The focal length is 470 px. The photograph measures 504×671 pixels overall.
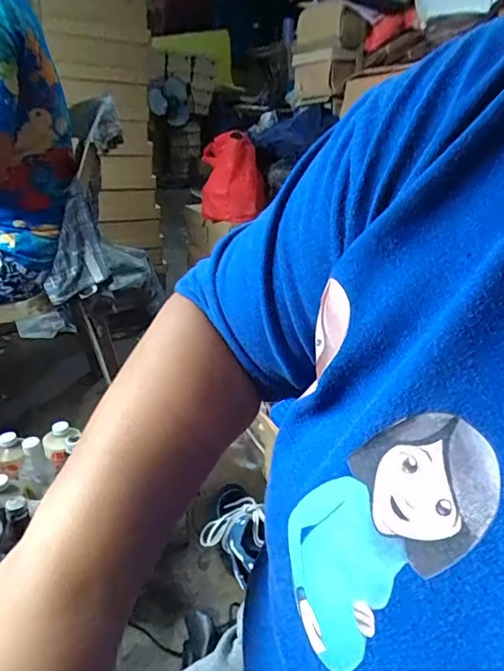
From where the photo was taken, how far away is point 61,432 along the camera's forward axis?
3.142 feet

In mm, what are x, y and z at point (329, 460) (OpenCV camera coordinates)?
(28, 46, 173)

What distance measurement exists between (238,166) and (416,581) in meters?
1.008

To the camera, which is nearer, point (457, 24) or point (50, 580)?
point (50, 580)

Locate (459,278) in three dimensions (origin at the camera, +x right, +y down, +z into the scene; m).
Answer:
(0.075, -0.020, 0.170)

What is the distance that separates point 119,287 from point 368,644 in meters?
1.596

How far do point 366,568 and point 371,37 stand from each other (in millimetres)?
1238

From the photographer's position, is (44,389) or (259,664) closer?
(259,664)

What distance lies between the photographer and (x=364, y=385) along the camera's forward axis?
186mm

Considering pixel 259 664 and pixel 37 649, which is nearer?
pixel 37 649

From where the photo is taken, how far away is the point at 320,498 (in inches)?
6.61

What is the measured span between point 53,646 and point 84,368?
4.528 ft

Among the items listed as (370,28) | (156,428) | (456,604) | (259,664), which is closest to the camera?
(456,604)

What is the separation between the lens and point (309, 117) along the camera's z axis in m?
1.164

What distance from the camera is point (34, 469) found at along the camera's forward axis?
86.8 cm

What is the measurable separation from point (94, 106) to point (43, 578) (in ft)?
3.518

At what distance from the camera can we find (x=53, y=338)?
1.619 meters

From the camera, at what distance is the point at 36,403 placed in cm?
136.2

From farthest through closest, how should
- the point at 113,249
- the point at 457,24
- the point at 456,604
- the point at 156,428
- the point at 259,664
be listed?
the point at 113,249 → the point at 457,24 → the point at 156,428 → the point at 259,664 → the point at 456,604

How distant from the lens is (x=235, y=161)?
1033 mm

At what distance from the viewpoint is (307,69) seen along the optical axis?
4.018 ft

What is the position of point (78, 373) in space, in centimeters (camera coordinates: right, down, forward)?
(-54.0, 11.7, 147.2)

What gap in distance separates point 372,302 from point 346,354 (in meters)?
0.023
